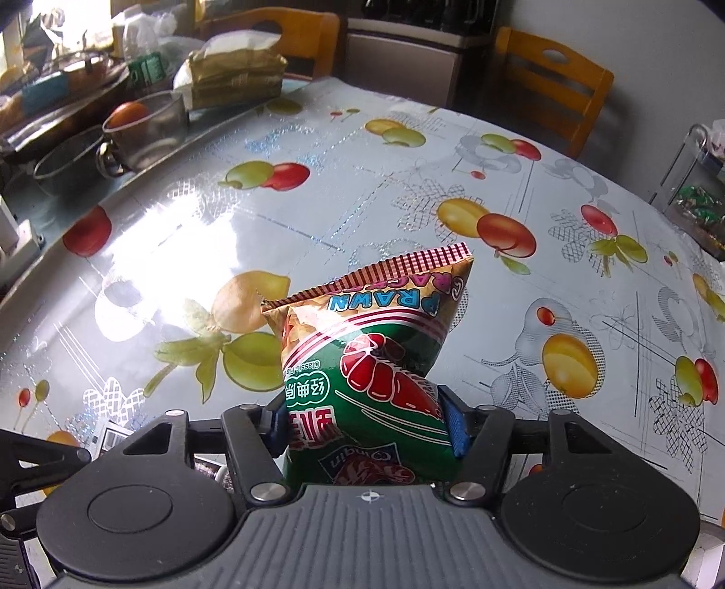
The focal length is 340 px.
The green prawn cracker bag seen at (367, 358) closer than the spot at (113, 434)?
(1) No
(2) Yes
(2)
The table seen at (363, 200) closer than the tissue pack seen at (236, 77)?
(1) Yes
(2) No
(1)
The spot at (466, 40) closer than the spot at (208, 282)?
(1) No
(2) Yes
(1)
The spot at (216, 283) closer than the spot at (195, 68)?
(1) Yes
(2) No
(1)
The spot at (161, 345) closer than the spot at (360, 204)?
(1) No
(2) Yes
(2)
